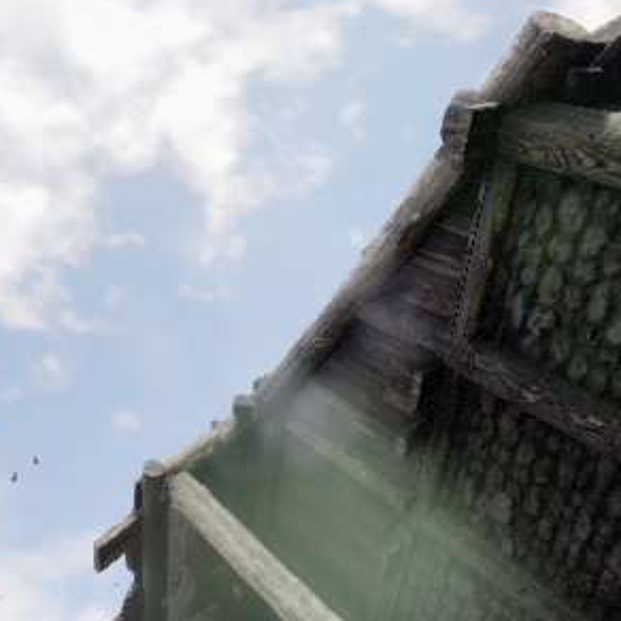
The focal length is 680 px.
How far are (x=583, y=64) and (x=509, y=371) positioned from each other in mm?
3251

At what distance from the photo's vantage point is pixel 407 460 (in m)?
8.64

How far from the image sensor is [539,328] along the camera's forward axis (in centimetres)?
672

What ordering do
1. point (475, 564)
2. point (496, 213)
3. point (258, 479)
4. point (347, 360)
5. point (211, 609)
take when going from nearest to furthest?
1. point (496, 213)
2. point (475, 564)
3. point (347, 360)
4. point (258, 479)
5. point (211, 609)

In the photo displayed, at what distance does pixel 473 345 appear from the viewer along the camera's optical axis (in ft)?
24.0

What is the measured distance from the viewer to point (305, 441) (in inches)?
388

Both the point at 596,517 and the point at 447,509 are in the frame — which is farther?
the point at 447,509

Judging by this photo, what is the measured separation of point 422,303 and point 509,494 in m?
2.29

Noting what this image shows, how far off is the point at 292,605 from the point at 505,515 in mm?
2524

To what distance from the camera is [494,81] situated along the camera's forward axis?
6298 millimetres

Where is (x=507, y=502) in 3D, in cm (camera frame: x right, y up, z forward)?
(212, -210, 762)

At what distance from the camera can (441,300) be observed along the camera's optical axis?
7.58m

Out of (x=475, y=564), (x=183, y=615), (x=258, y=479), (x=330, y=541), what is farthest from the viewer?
(x=258, y=479)

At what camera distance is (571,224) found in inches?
247

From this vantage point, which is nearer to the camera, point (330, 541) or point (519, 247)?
point (519, 247)

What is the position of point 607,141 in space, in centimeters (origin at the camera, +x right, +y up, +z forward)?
(235, 134, 571)

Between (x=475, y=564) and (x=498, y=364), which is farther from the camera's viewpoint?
(x=475, y=564)

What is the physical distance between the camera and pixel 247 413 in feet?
33.0

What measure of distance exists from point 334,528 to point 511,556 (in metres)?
2.97

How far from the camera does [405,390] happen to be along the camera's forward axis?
834cm

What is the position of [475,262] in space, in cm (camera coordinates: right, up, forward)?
(162, 47, 699)

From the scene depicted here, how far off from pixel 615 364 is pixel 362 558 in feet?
16.5

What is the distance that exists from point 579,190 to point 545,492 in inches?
123
